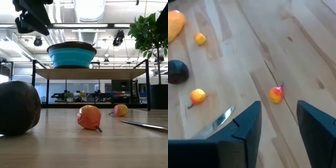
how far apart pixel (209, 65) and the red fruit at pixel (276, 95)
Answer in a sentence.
Taking depth into account, pixel (209, 65) and the red fruit at pixel (276, 95) are 0.197 meters apart.
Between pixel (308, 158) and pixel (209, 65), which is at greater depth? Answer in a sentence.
When pixel (308, 158) and pixel (209, 65) are compared by camera distance, the farther is pixel (209, 65).
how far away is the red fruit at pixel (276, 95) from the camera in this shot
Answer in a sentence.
Measured from the camera, the red fruit at pixel (276, 95) is 0.299 meters away.
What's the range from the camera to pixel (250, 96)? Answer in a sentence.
The distance from the camera to pixel (250, 96) is 0.334 meters.
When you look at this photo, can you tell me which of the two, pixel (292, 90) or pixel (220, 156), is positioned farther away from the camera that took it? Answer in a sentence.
Between pixel (292, 90) and pixel (220, 156), the one lying at greater depth is pixel (292, 90).
